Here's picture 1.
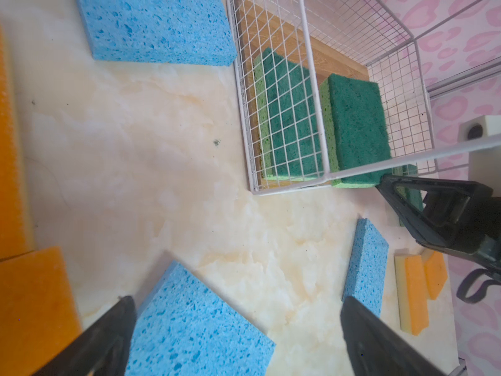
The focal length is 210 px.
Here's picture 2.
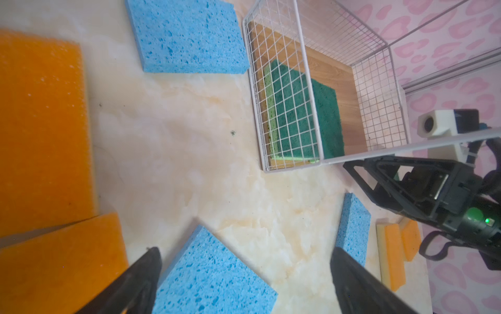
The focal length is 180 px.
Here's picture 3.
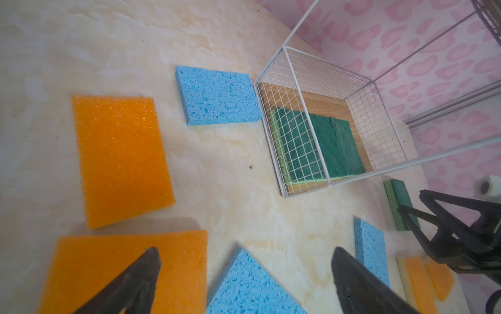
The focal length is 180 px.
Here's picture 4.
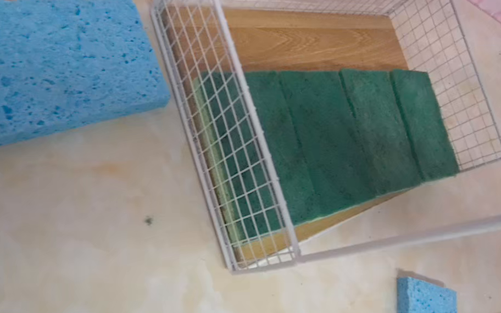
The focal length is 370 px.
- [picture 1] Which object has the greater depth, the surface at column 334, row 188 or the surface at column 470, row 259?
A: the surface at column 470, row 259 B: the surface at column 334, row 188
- B
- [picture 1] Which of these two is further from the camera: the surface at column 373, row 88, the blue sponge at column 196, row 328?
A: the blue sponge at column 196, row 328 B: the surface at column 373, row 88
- B
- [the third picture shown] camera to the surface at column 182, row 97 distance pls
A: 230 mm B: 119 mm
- A
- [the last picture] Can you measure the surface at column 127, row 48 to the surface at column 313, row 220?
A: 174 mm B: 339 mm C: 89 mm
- A
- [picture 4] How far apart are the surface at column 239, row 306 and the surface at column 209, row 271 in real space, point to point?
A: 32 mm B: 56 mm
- A
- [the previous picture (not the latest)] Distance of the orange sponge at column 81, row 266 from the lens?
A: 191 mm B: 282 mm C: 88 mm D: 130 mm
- D
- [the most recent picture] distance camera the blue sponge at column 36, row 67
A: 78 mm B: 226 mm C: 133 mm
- B
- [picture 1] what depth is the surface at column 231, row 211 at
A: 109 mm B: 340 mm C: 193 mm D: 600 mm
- C
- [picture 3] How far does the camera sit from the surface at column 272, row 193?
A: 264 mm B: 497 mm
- A
